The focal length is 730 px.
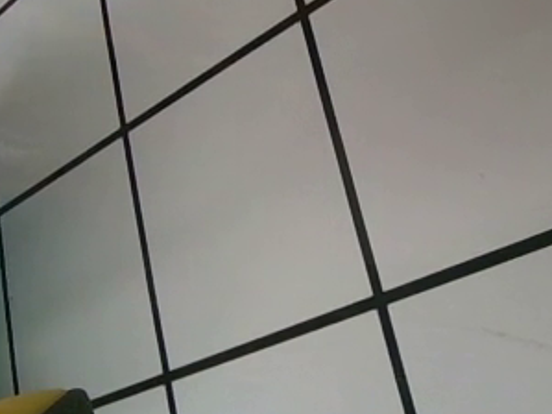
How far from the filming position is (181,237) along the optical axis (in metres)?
0.280

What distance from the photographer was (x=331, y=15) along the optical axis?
23.8 centimetres

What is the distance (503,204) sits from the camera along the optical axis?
19.4 centimetres

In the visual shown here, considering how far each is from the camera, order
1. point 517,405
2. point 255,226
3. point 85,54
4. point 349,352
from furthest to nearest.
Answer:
point 85,54
point 255,226
point 349,352
point 517,405

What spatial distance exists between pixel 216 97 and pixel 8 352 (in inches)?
6.51

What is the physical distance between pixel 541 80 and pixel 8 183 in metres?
0.266

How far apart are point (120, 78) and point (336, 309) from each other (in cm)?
14.5

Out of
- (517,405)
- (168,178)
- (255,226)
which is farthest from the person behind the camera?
(168,178)

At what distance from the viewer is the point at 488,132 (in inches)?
7.77

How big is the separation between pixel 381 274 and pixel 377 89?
57mm

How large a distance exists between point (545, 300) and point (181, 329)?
0.460 feet

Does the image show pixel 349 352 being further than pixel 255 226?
No

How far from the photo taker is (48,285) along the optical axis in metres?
0.336

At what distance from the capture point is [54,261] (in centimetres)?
33.5

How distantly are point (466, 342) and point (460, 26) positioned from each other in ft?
0.296

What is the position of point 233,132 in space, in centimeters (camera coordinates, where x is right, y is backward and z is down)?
(-1.5, -26.6, -2.7)

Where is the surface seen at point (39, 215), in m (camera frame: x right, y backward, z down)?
(-0.104, -0.345, 0.003)

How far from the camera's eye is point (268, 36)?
0.257 meters

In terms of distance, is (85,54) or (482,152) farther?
(85,54)

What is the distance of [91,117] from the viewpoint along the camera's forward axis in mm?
324

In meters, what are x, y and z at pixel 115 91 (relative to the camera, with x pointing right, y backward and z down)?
(-0.066, -0.314, -0.049)

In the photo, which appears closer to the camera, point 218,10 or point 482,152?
point 482,152

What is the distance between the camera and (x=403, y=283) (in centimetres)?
21.4
